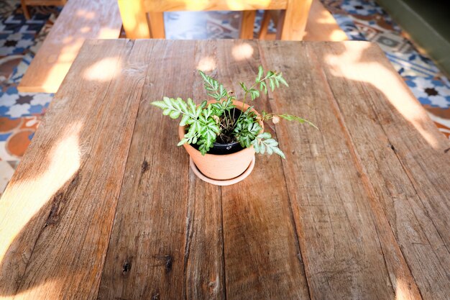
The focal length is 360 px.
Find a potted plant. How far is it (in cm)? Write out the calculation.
Position in the image: (226, 128)
Endpoints: (179, 145), (287, 85)
Span in the image = sqrt((287 - 179)**2 + (145 - 85)**2) = 124 px
True span ~ 22.0 cm
Distance from the camera = focal length * true span / span in the image = 360 * 22.0 / 124 = 63.9 cm
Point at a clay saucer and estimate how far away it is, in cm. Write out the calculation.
Position in the image: (222, 181)
Endpoints: (194, 173), (249, 174)
Span in the image = sqrt((249 - 194)**2 + (174 - 173)**2) = 55 px
True span ~ 10.8 cm
Distance from the camera = focal length * true span / span in the image = 360 * 10.8 / 55 = 70.7 cm
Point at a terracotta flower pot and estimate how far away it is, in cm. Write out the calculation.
Position in the image: (221, 160)
Endpoints: (195, 163), (253, 148)
Span in the image = sqrt((253 - 195)**2 + (163 - 148)**2) = 60 px
True span ~ 11.0 cm
Distance from the camera = focal length * true span / span in the image = 360 * 11.0 / 60 = 66.0 cm
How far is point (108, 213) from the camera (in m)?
0.649
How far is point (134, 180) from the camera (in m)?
0.694
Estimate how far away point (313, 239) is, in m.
0.625
